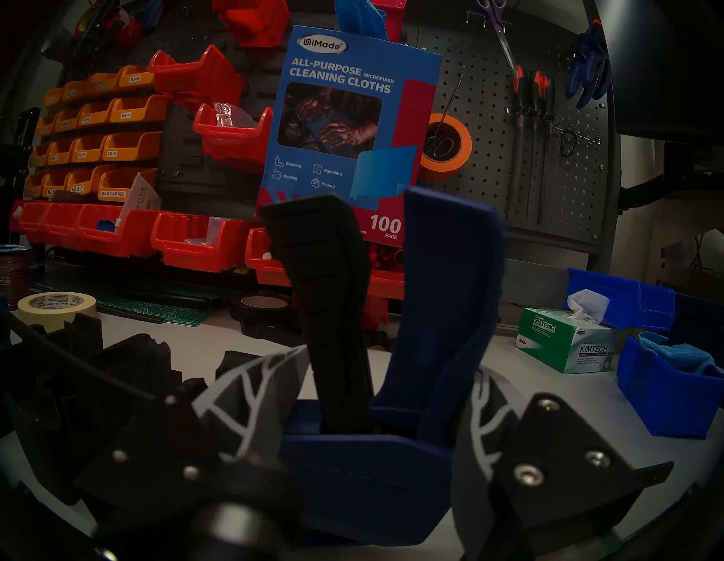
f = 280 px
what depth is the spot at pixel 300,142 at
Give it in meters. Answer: ~0.305 m
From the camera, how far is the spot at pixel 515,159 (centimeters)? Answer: ~49.0 cm
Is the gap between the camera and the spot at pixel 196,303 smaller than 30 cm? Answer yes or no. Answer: no
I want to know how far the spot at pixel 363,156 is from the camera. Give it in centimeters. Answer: ~30.8 cm
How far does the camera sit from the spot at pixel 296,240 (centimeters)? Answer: ~8.1 cm
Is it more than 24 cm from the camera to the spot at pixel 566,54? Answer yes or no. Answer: yes
